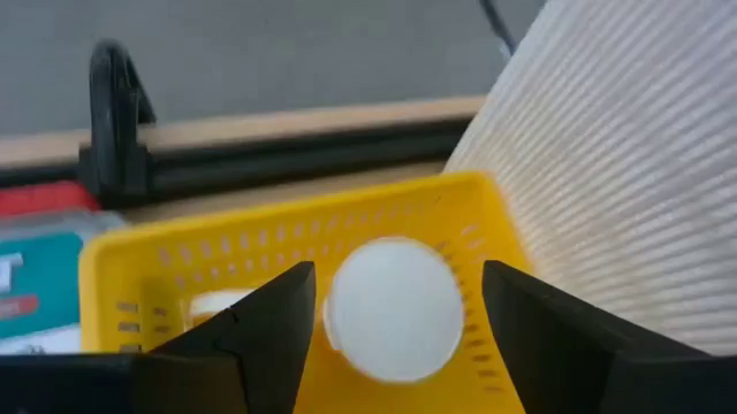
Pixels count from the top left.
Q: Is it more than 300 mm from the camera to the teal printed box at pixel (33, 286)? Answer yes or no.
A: No.
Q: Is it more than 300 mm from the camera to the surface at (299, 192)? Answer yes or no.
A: No.
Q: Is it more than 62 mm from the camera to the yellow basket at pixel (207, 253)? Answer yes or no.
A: Yes.
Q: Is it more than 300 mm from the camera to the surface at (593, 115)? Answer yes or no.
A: No.
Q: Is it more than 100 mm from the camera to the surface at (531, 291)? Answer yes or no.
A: No.
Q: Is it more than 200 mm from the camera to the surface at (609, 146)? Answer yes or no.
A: No.
